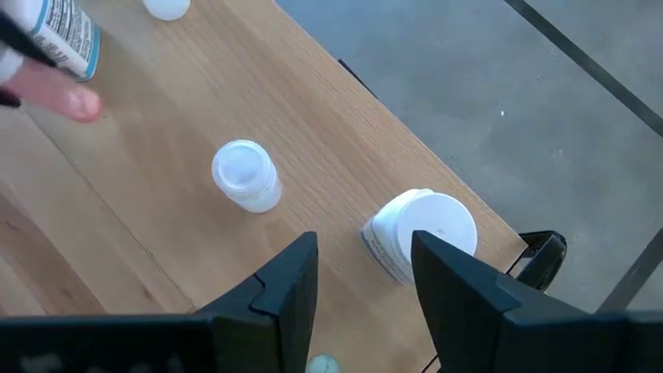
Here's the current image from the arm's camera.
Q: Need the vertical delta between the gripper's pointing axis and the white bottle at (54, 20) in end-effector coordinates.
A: Jog 8.1 cm up.
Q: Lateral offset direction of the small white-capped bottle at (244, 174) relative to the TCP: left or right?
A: Pretty sure it's left.
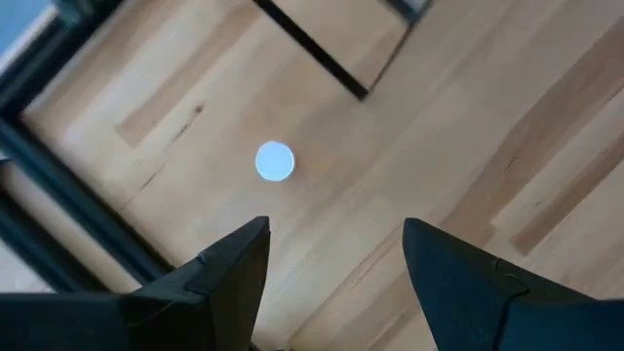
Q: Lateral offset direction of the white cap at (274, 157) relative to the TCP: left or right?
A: Pretty sure it's left.
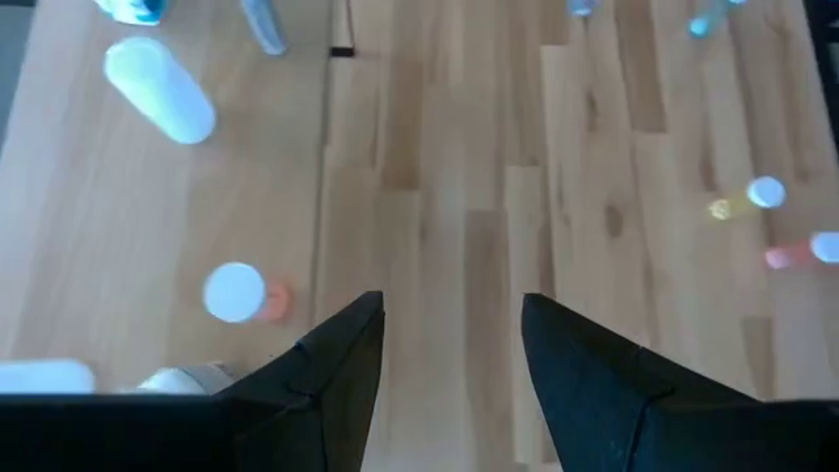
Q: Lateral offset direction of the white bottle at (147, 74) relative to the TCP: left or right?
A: Pretty sure it's left.
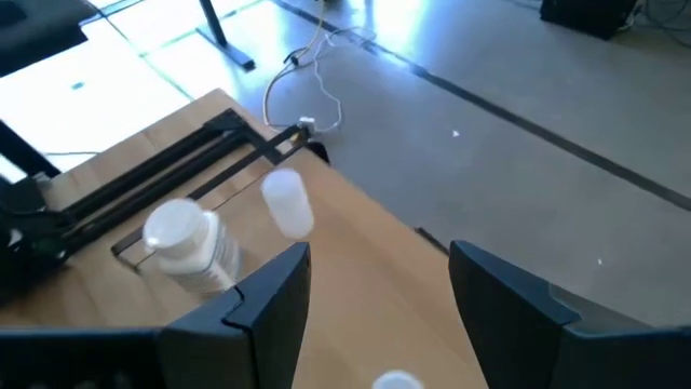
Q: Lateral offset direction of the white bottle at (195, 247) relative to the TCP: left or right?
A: Pretty sure it's left.
